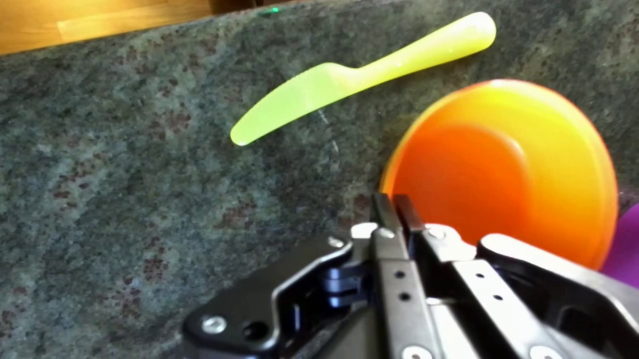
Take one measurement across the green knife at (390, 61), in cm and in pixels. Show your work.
Real size ≈ 16.7 cm
Edge pixels: (236, 123), (492, 20)
Size in the image = √((492 − 236)² + (123 − 20)²) = 276 px
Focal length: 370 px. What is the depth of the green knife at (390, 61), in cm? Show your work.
Distance from the camera = focal length × real size ÷ size in the image = 370 × 16.7 ÷ 276 = 22.4 cm
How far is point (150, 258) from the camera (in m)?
0.20
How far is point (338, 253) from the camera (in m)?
0.12
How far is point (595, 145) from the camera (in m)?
0.18
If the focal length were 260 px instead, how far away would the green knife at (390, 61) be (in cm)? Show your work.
Distance from the camera = focal length × real size ÷ size in the image = 260 × 16.7 ÷ 276 = 15.7 cm
